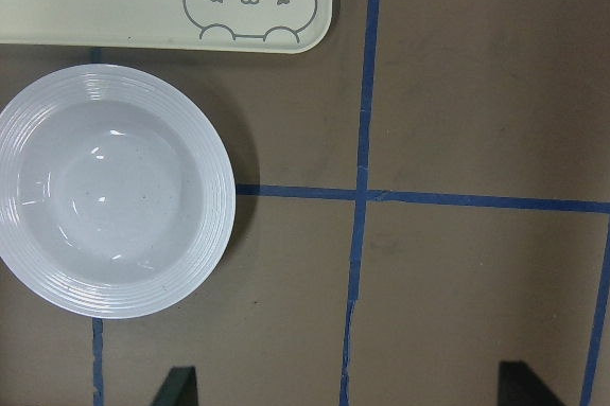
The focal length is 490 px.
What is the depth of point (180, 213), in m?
0.45
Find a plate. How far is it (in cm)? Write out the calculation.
Location: (106, 186)
Edge pixels: (107, 65), (107, 317)
Size in the image = 317 - 65 = 252 px
Physical size: about 22.1 cm
Distance from the camera = focal length * physical size / size in the image = 490 * 22.1 / 252 = 43.0 cm
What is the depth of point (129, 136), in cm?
44.2
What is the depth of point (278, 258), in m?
0.47
